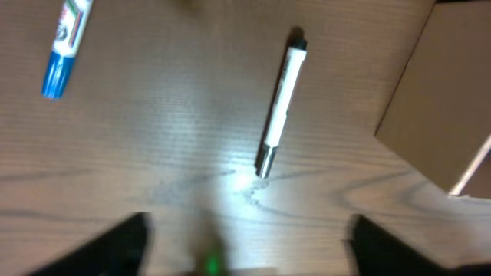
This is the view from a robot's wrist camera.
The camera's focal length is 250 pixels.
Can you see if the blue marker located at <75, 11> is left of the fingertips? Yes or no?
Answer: yes
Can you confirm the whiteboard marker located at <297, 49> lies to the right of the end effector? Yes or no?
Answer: yes
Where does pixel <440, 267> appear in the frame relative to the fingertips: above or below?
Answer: Below.
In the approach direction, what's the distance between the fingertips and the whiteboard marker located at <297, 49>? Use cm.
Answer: Approximately 15 cm.
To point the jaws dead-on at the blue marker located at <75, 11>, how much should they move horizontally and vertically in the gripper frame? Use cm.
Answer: Left 12 cm; up 8 cm.
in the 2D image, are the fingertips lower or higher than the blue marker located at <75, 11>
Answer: Lower.
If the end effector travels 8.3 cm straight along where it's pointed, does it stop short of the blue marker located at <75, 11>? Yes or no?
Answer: yes
